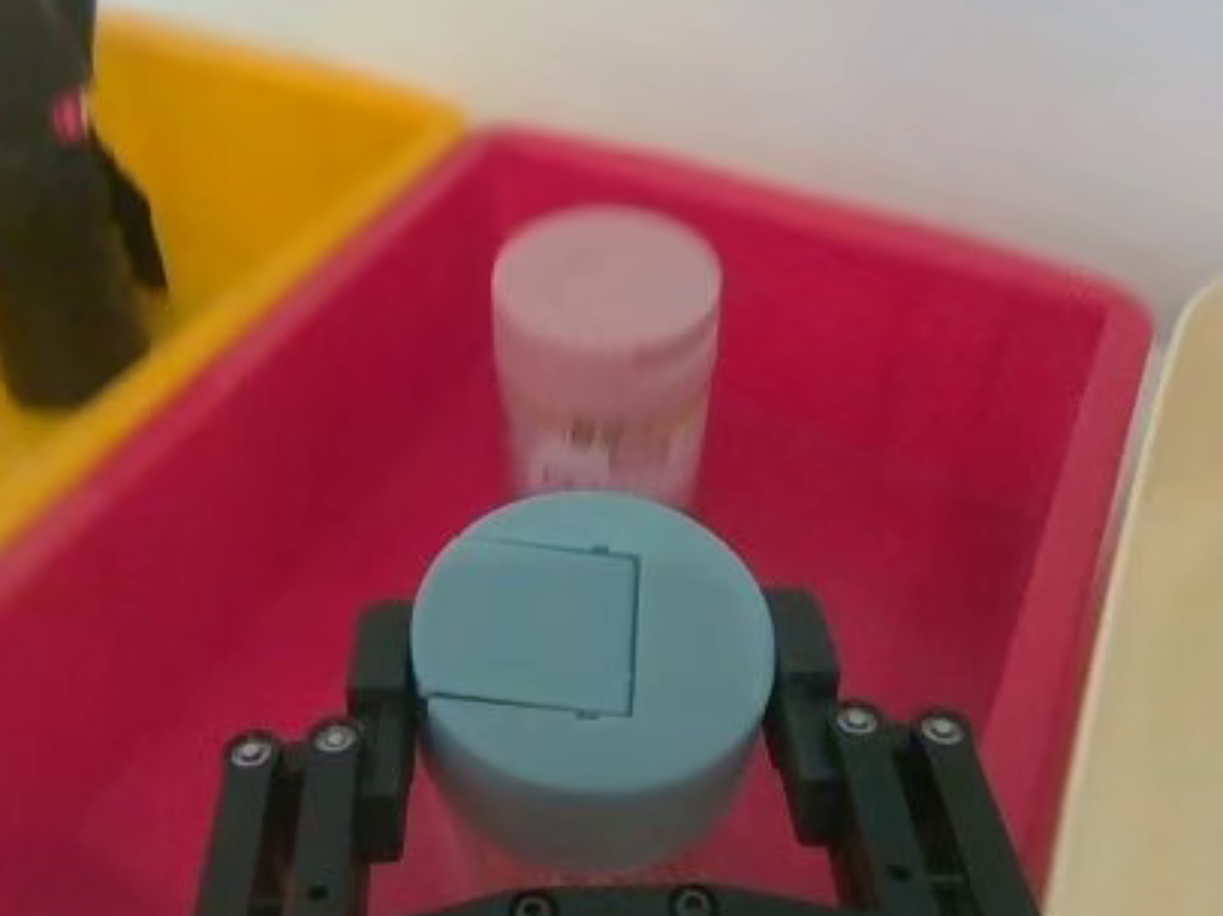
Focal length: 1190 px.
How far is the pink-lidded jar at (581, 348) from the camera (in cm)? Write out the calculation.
Real size ≈ 4.9 cm
Edge pixels: (491, 340), (716, 362)
Apparent size = √((716 - 491)² + (362 - 340)²) = 226 px
Distance = focal length · real size / apparent size = 1190 · 4.9 / 226 = 25.8 cm
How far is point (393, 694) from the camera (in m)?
0.155
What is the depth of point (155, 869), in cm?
24.3
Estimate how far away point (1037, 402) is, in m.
0.291
